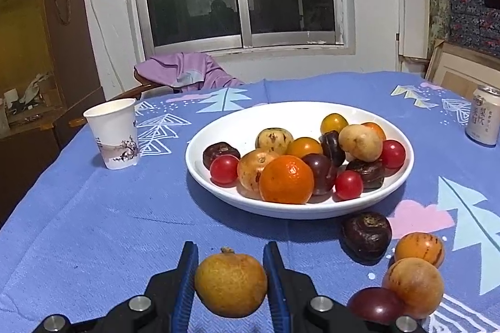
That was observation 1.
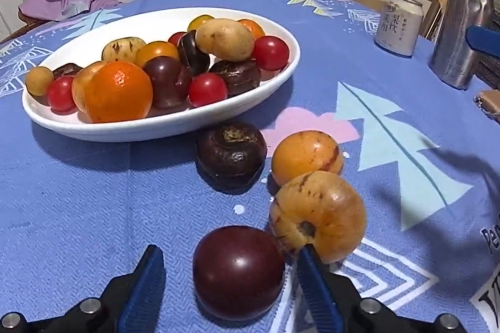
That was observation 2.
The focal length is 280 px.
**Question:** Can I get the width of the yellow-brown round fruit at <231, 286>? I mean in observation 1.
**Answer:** ~2.8 cm

